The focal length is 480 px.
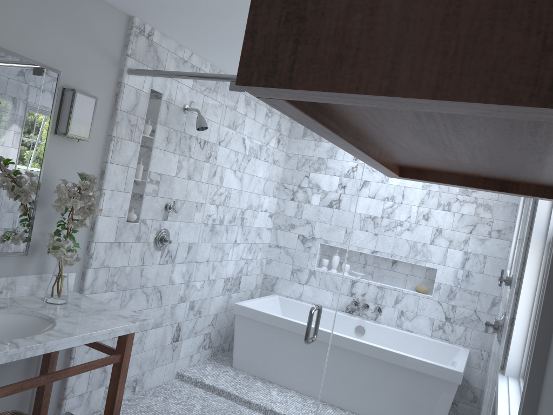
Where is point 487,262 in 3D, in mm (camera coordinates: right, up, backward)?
(2704, -710, -6140)

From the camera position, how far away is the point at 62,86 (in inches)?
100

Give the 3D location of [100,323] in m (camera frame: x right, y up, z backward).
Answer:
(-0.86, -0.56, -2.33)

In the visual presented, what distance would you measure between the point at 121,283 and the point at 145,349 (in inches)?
29.9

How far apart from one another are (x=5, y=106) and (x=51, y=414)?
1.82 meters

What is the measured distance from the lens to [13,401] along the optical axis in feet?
8.58

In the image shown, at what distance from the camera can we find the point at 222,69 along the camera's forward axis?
373cm

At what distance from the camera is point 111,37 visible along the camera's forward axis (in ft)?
9.13

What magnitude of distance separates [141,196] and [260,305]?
77.1 inches

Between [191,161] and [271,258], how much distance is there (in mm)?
1676

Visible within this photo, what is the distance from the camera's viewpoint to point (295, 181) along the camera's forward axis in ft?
23.1

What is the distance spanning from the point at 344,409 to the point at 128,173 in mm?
3684

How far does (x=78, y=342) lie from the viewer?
211 centimetres

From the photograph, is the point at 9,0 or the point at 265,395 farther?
the point at 265,395

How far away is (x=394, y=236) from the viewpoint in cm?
634

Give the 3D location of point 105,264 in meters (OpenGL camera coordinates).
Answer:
(-1.91, -0.64, -5.35)

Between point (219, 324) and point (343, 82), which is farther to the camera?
point (219, 324)

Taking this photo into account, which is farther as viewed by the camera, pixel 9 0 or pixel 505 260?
pixel 505 260

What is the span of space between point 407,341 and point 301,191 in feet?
8.24

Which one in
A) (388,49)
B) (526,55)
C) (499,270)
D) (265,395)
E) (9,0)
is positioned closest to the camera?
(526,55)

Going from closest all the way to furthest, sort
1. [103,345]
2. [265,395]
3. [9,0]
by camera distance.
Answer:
[9,0]
[103,345]
[265,395]

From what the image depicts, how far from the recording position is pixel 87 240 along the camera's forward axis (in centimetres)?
289

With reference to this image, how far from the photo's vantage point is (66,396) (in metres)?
2.90
